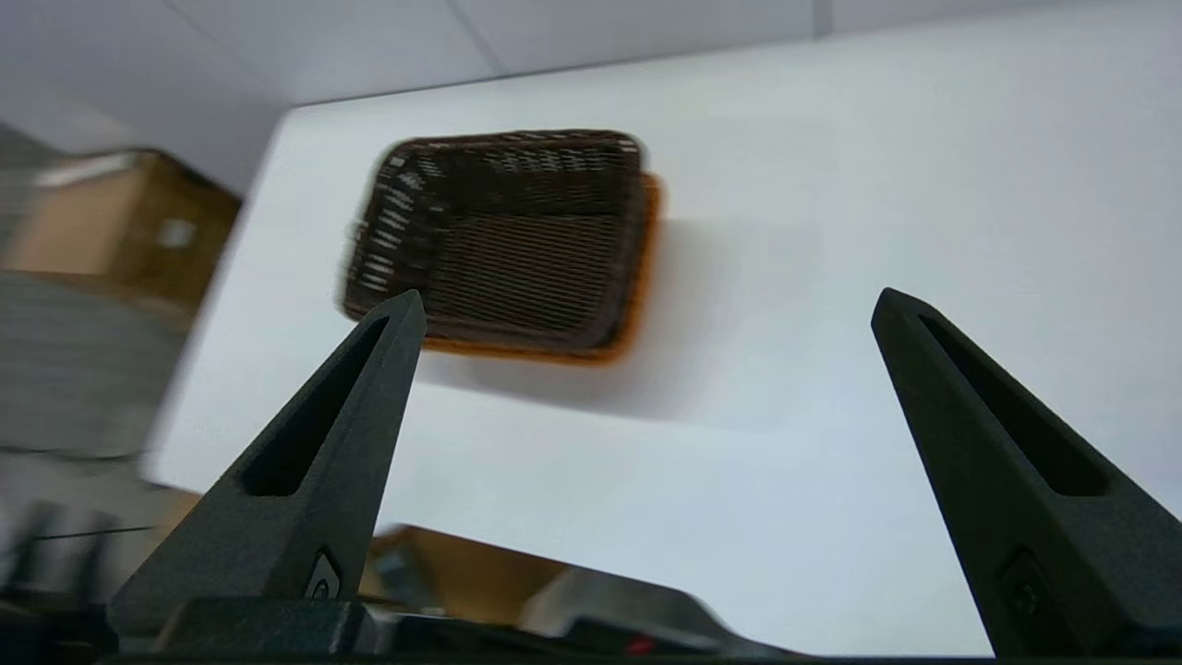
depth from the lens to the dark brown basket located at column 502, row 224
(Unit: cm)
The dark brown basket located at column 502, row 224 appears at a camera distance of 71.8 centimeters.
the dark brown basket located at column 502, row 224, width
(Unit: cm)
The true width of the dark brown basket located at column 502, row 224 is 21.7 centimeters.
